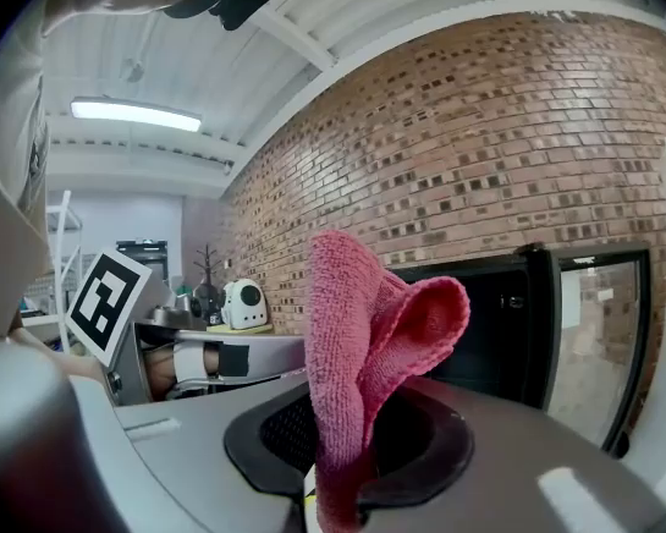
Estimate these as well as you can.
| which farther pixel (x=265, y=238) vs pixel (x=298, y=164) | pixel (x=265, y=238) |
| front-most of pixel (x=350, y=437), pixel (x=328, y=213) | pixel (x=350, y=437) |
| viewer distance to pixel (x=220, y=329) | 1.5 m |
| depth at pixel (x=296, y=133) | 1.3 m |
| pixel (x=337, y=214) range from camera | 1.0 m |
